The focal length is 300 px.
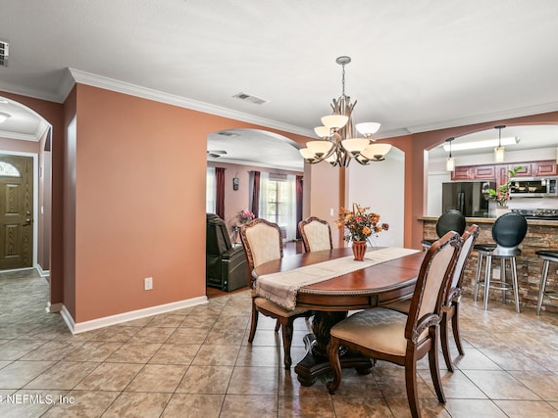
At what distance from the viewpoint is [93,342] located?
8.73 feet

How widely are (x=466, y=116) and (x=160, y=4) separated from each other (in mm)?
3894

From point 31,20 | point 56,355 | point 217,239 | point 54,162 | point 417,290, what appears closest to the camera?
point 417,290

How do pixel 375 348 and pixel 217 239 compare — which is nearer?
pixel 375 348

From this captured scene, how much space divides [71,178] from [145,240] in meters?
0.93

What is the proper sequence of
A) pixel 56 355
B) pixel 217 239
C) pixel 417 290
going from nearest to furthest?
1. pixel 417 290
2. pixel 56 355
3. pixel 217 239

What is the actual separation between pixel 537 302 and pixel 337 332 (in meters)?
3.00

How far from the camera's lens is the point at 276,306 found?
228 centimetres

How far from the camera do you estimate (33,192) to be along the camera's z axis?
5.52 m

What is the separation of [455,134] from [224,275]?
3.84 m

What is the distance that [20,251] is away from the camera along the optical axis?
5453 millimetres

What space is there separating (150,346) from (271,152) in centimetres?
510

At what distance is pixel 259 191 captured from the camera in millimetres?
8847

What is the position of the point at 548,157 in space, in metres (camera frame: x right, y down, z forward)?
(5.40, -1.04, 6.07)

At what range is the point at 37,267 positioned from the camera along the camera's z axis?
5.48 metres

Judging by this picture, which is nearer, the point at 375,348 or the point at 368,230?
the point at 375,348

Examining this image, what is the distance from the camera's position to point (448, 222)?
3866 mm

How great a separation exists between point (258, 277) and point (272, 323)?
1297 mm

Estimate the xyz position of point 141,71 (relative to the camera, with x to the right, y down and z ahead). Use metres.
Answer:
(-1.26, -1.26, 2.80)

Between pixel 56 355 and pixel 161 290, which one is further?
pixel 161 290

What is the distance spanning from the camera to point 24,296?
13.1 ft

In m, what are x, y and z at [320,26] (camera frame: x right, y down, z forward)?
(0.28, -1.23, 2.05)

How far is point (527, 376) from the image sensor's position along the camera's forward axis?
215 centimetres
